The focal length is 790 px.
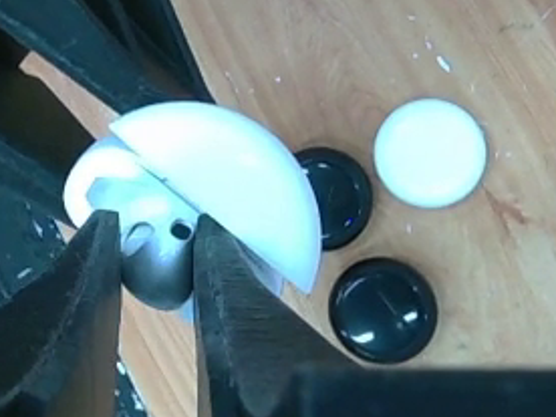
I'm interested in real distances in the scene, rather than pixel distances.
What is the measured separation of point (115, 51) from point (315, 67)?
0.241 meters

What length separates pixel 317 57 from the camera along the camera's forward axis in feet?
1.257

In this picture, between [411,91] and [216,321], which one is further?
[411,91]

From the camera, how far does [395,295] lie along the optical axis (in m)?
0.365

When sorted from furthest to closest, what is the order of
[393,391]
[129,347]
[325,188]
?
[129,347] > [325,188] > [393,391]

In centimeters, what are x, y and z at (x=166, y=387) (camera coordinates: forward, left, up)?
(40.4, 5.7, -9.0)

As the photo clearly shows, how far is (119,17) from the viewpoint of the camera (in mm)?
162

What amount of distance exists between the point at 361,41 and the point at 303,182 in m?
0.254

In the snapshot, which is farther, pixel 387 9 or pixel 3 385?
pixel 387 9

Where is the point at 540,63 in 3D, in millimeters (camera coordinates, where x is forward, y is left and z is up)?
(369, -120, 67)

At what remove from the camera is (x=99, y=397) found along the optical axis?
0.101 meters

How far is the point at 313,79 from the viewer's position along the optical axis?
0.384 meters

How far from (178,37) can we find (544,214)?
23.7cm

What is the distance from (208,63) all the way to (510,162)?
152 millimetres

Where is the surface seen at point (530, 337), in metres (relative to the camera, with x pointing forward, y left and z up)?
(0.377, -0.114, -0.057)

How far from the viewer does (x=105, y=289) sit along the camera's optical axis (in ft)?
0.359

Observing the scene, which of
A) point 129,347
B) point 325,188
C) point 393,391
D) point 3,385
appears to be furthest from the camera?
point 129,347

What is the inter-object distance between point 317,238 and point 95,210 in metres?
0.042

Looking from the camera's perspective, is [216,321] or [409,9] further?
[409,9]

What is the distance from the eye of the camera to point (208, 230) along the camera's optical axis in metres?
0.134

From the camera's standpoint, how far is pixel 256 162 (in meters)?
0.137

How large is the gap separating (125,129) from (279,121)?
0.250 metres

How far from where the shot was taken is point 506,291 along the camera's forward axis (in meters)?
0.377
